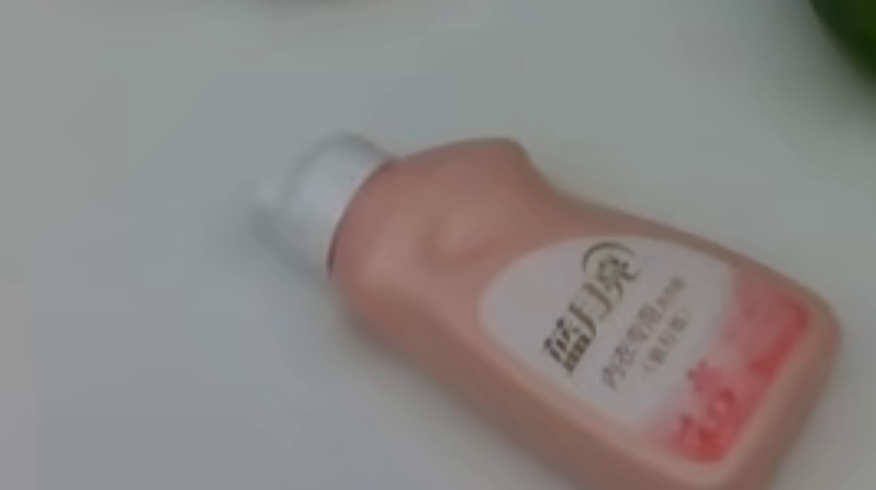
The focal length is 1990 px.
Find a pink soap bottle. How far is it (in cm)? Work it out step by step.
Location: (650, 360)
Edge pixels: (298, 163), (787, 442)
Span in the image = √((787 - 298)² + (442 - 163)²) = 563 px
True span ≈ 11.2 cm
Depth = focal length × true span / span in the image = 1990 × 11.2 / 563 = 39.6 cm
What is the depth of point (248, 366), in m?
0.409
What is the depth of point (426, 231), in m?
0.388
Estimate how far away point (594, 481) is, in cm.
37.6
